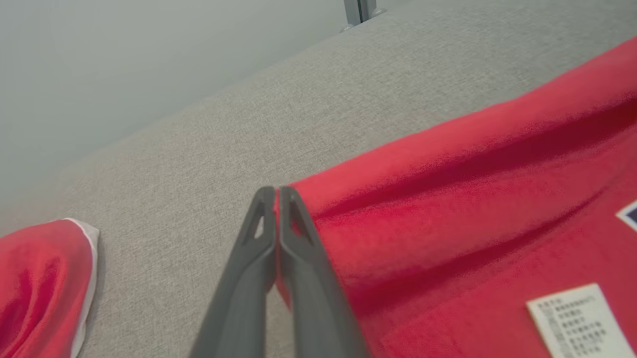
Measure how far the spot at (442, 69) and the spot at (32, 274) are from each other. Use inches. Digits only.
Answer: 11.4
Depth estimate for the spot at (508, 344), please. Use inches. Digits only.
Answer: 4.6
From where this photo was taken, how far away is the spot at (233, 218), in inches? Digits only.
Answer: 7.4
Work out how far the spot at (539, 21) is from the spot at (233, 218). Use inches. Digits only.
Answer: 10.7
whats closer to the camera the spot at (65, 285) or the spot at (442, 69)
Answer: spot at (65, 285)
The spot at (456, 45) from the spot at (65, 285), distance, in inches? Digits only.
Answer: 12.1
